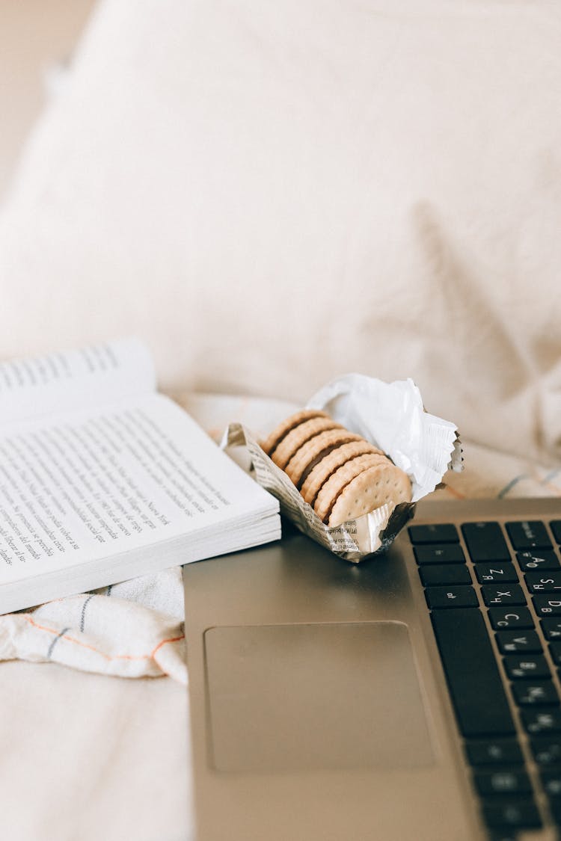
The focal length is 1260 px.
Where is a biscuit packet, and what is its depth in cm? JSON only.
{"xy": [386, 436], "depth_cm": 60.1}
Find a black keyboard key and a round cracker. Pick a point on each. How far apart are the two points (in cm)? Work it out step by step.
Black keyboard key: pixel (472, 673), depth ≈ 50.2 cm
Round cracker: pixel (370, 493), depth ≈ 55.3 cm
Offset in the image plane ≈ 7.9 cm
Depth offset = 55.3 − 50.2 = 5.1 cm
Total distance = √(offset in the image plane² + depth offset²) = √(7.9² + 5.1²) = 9.4 cm
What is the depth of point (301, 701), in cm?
49.3
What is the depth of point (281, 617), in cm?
53.7
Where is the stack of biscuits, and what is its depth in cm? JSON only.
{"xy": [335, 468], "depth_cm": 56.8}
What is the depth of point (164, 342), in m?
0.746
